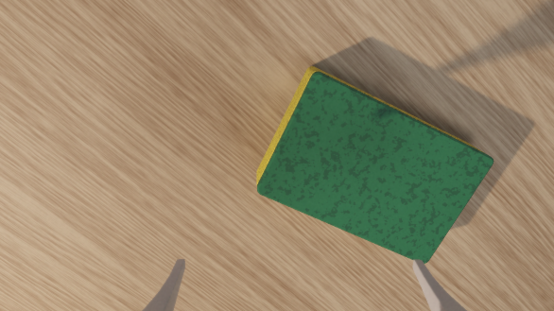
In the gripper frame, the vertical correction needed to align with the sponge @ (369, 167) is 0.7 cm up.
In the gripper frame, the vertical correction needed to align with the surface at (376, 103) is 4.1 cm up.
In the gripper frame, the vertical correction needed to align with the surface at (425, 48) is 6.5 cm up.
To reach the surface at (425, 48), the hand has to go right.
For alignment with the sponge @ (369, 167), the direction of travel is right.
